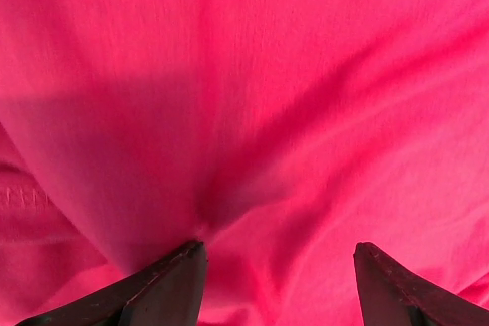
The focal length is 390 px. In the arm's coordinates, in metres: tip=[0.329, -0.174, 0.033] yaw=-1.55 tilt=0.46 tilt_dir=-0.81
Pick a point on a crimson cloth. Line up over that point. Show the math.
Crimson cloth: at (284, 111)
Where the gripper would land: (267, 224)
Gap right in the picture ~ 0.007 m
Gap up in the picture ~ 0.048 m
Picture right, in the arm's axes = (cos(yaw), sin(yaw)) = (cos(-1.55), sin(-1.55)) = (0.021, -1.000)
Picture up, in the arm's axes = (-sin(yaw), cos(yaw)) = (1.000, 0.021)
Move = gap right * picture right + gap up * picture up = 0.007 * (0.021, -1.000) + 0.048 * (1.000, 0.021) = (0.048, -0.006) m
Target = tip + move = (0.329, -0.174) + (0.048, -0.006) = (0.377, -0.180) m
Length of the move = sqrt(0.048**2 + (-0.006)**2) = 0.048 m
Lined up already (within 0.02 m)? 0.048 >= 0.02, so no
